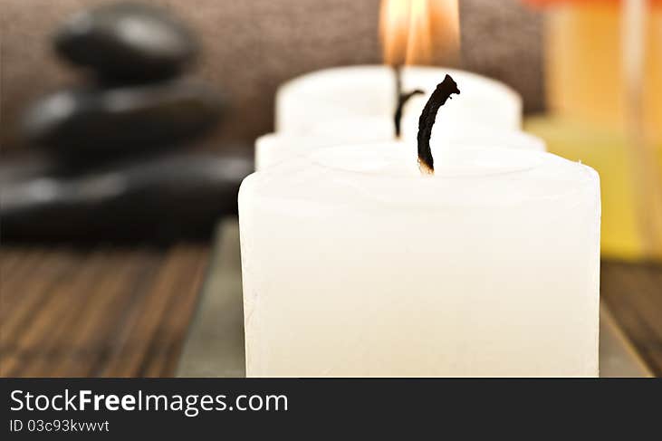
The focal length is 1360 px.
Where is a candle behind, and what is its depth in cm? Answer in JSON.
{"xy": [382, 133], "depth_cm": 20.3}
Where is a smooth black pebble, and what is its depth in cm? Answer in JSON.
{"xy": [120, 119], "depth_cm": 32.7}
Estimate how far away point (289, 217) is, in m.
0.160
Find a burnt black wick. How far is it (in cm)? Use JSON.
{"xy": [429, 122], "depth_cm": 16.4}
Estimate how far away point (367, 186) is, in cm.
16.0
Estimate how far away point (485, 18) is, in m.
0.405
